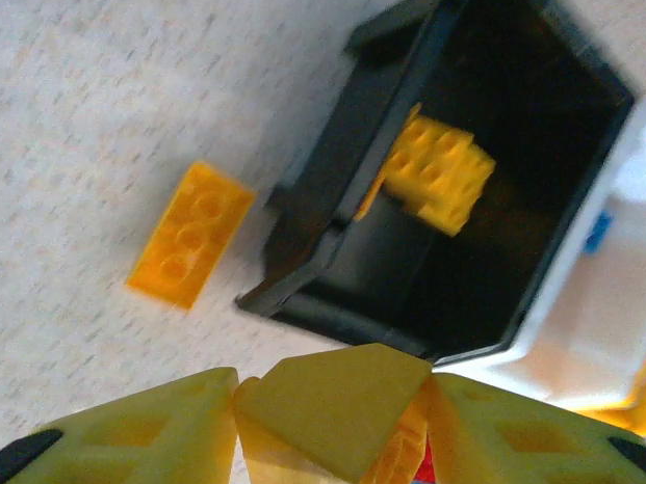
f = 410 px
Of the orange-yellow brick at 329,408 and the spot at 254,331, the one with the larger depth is the spot at 254,331.
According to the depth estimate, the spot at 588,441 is 2.4 in from the camera.
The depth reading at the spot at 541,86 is 8.2 in.
